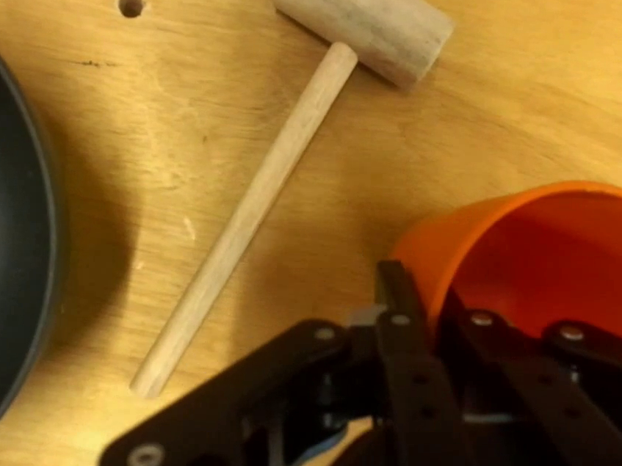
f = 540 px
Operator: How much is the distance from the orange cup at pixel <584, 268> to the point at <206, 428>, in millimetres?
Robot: 147 millimetres
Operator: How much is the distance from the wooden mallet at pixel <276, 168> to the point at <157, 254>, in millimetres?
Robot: 61 millimetres
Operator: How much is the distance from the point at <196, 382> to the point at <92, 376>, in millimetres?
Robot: 42 millimetres
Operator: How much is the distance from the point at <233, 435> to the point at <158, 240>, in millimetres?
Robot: 141 millimetres
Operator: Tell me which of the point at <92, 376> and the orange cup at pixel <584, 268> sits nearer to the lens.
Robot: the orange cup at pixel <584, 268>
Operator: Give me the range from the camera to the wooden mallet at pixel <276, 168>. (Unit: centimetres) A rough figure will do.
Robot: 21 centimetres
